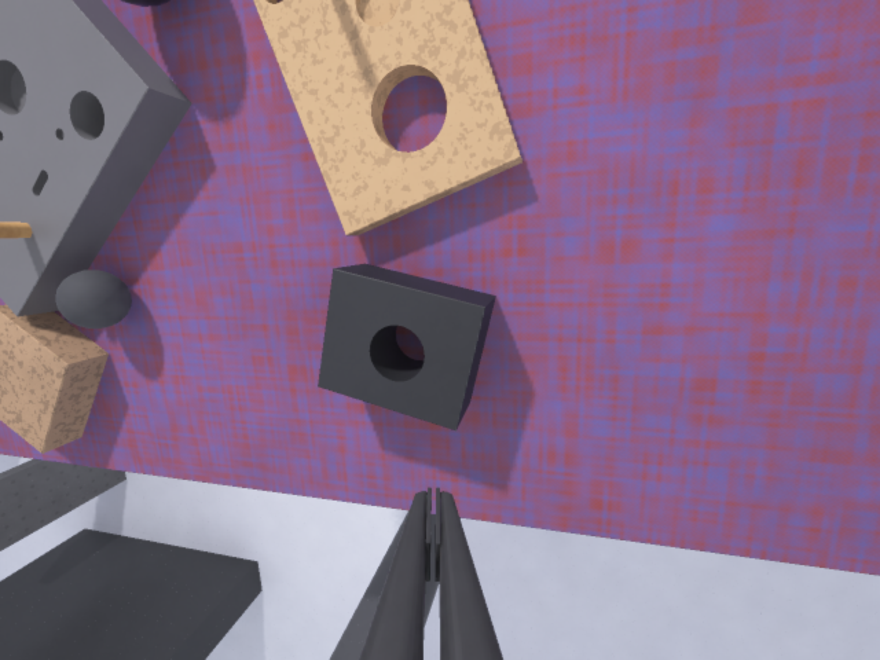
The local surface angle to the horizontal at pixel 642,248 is 0°.
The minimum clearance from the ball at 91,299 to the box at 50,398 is 3.1 cm.
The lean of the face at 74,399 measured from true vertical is 0°.
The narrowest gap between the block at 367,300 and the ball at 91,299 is 16.2 cm.
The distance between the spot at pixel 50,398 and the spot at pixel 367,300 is 27.1 cm.
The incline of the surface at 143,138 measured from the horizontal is 90°.
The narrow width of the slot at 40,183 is 0.7 cm.
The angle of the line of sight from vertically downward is 20°.
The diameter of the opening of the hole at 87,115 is 2.6 cm.
